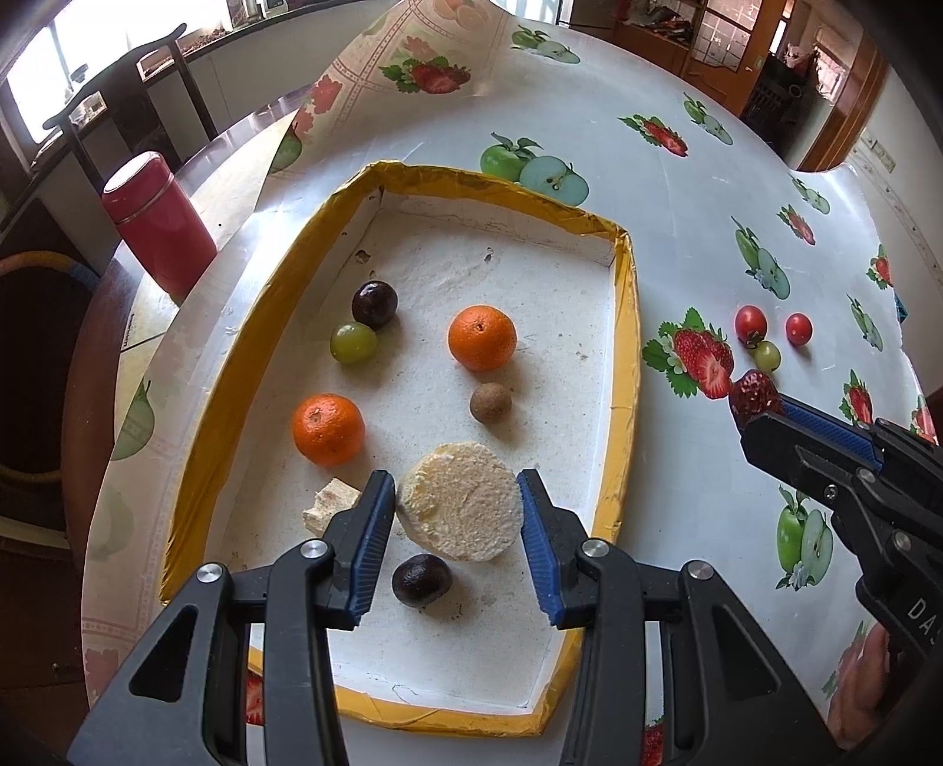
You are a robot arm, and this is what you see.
If the gripper ignored the item closer to the image's top edge, which of the green grape at pixel (355, 342) or the pale fruit chunk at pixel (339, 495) would it pick? -> The pale fruit chunk
If the photo is revealed on screen with an upward wipe, which of the dark round fruit at pixel (424, 578) or the green grape at pixel (355, 342) shows up first? -> The dark round fruit
